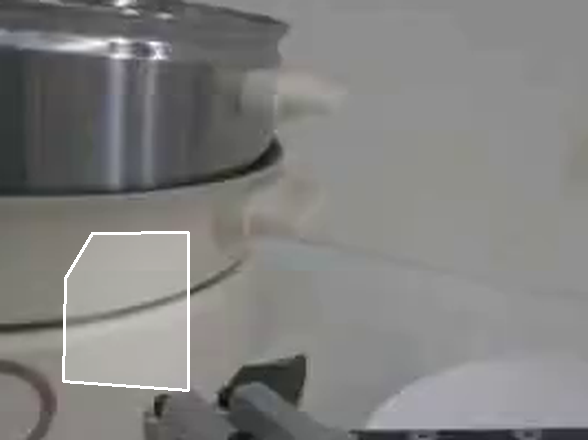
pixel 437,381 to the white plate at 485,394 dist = 3 centimetres
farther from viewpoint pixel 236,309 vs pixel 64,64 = Pixel 236,309
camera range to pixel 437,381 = 43 centimetres
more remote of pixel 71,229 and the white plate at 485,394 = The white plate at 485,394
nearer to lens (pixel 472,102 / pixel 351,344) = Pixel 351,344
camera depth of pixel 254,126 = 37 centimetres
